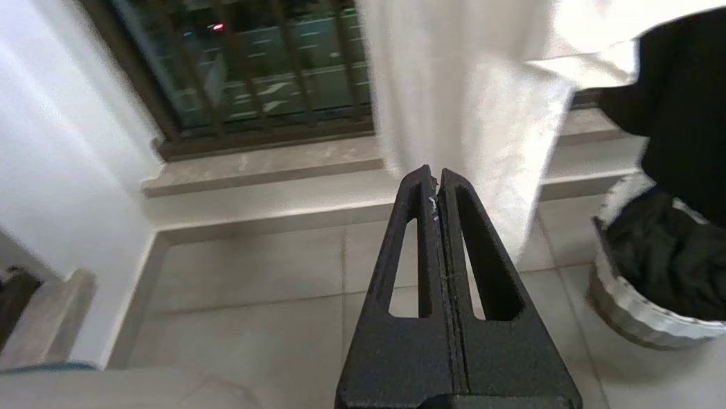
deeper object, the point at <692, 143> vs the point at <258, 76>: The point at <258, 76>
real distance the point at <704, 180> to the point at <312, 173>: 89 centimeters
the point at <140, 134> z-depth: 124 centimeters
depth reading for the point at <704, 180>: 61 centimeters
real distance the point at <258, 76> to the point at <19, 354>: 80 centimeters
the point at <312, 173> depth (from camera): 124 centimeters
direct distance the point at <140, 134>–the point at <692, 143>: 124 centimeters
